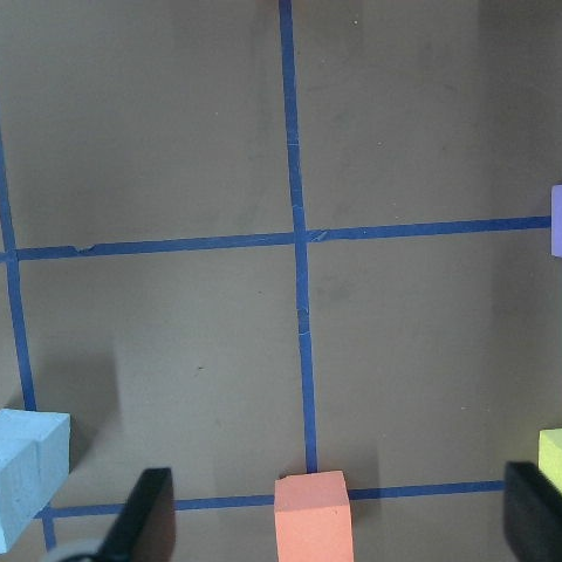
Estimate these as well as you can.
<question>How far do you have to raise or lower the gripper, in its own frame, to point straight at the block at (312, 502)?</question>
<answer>down 15.7 cm</answer>
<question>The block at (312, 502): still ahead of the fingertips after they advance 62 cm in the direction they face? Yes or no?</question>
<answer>no</answer>
